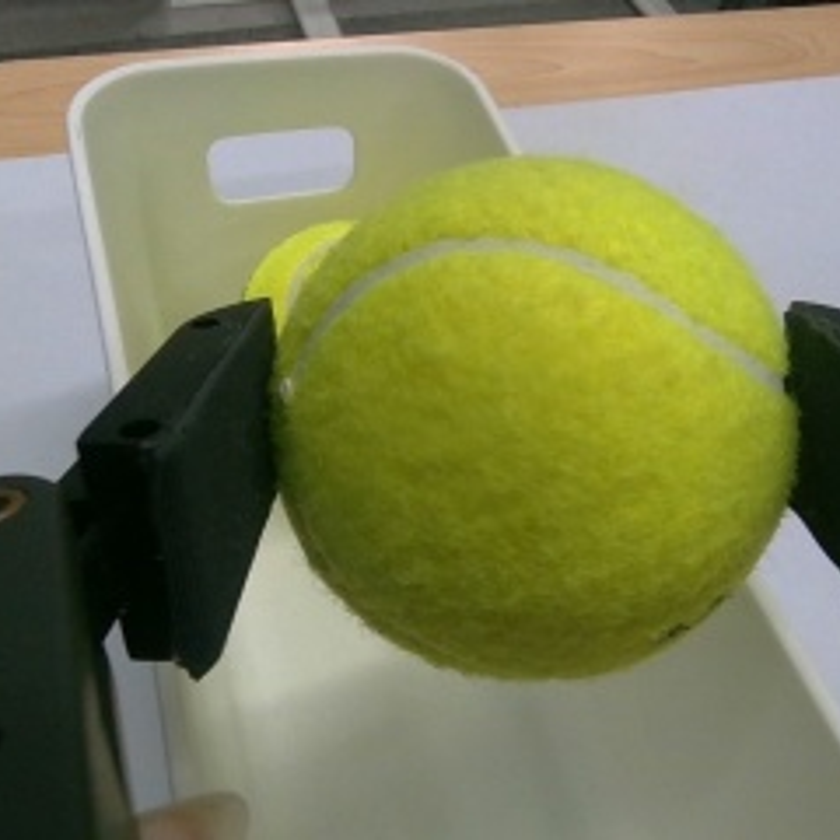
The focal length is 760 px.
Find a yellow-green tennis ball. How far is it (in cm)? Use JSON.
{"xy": [533, 411], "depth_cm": 8.1}
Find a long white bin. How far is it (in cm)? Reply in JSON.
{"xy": [131, 159], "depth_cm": 18.9}
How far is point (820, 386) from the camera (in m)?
0.094
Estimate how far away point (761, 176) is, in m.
0.346
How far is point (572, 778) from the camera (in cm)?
18.7
